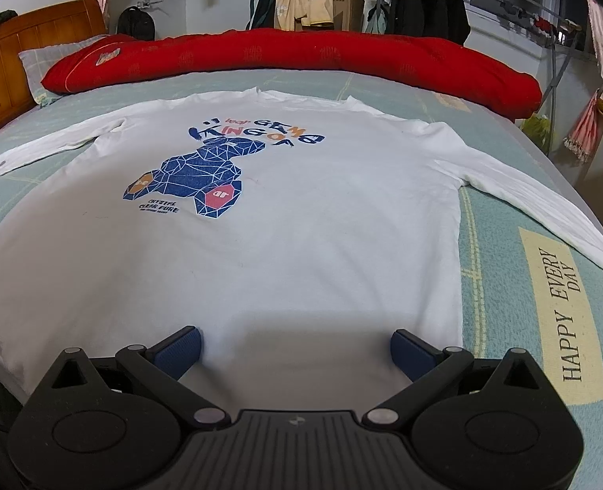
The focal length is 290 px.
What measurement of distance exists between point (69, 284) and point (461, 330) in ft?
0.780

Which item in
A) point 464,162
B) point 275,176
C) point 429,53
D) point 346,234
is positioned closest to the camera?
point 346,234

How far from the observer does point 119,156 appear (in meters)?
0.264

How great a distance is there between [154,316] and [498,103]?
863 mm

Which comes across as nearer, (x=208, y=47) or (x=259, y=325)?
(x=259, y=325)

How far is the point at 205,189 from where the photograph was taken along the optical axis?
0.697 feet

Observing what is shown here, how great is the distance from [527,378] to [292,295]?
11.7cm

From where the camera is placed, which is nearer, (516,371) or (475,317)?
(516,371)

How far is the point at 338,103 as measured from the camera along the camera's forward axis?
14.97 inches

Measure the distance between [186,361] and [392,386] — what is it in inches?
3.62

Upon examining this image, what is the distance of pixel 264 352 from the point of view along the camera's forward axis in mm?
128

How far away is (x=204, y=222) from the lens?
7.35 inches

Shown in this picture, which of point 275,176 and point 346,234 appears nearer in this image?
point 346,234

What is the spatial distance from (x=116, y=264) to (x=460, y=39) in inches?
85.66

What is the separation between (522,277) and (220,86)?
57.7 centimetres

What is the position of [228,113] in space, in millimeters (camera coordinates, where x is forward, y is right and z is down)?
(335, -90, -166)

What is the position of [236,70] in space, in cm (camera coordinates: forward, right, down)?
(66.0, -16.5, -45.9)

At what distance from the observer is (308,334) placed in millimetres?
136

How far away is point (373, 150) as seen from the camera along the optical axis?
27.2 centimetres

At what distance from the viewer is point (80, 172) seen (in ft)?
0.807

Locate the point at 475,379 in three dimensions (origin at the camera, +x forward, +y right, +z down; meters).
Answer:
(0.076, 0.057, 0.042)

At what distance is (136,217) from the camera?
189mm

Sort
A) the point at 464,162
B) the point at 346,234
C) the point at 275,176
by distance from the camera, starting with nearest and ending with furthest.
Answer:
the point at 346,234, the point at 275,176, the point at 464,162
